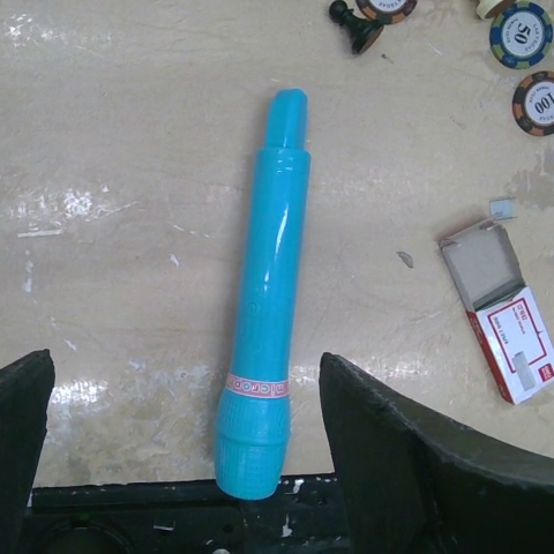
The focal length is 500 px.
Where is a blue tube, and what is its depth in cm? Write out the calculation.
Pixel: (254, 404)
Endpoints: (247, 499), (278, 93)
Size in pixels = √((278 − 247)² + (499 − 93)²) = 407 px
Physical size ≈ 23.1 cm
Distance = focal length × physical size / size in pixels = 500 × 23.1 / 407 = 28.4 cm
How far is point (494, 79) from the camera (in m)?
0.31
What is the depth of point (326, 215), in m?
0.31
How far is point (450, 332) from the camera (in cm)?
32.4
